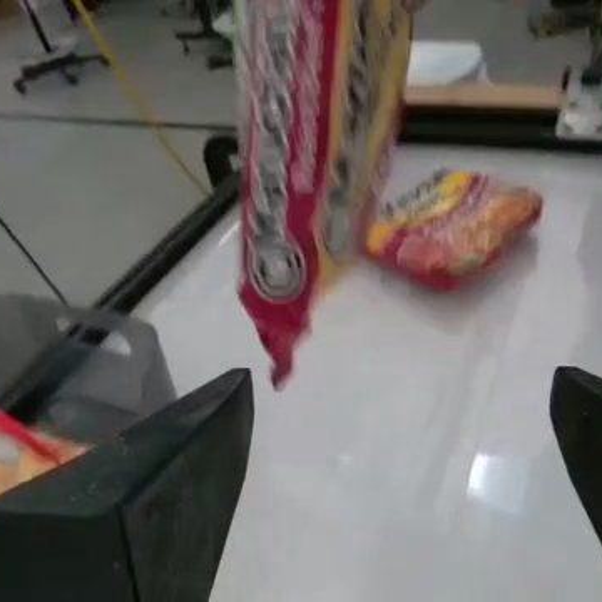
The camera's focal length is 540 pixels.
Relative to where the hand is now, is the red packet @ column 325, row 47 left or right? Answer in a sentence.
Aligning the TCP with the red packet @ column 325, row 47 requires a shift to the left.

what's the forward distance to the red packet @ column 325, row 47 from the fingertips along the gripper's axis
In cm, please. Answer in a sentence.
Counting only the direction the gripper points, the red packet @ column 325, row 47 is ahead of the jaw tips by 3.7 centimeters.

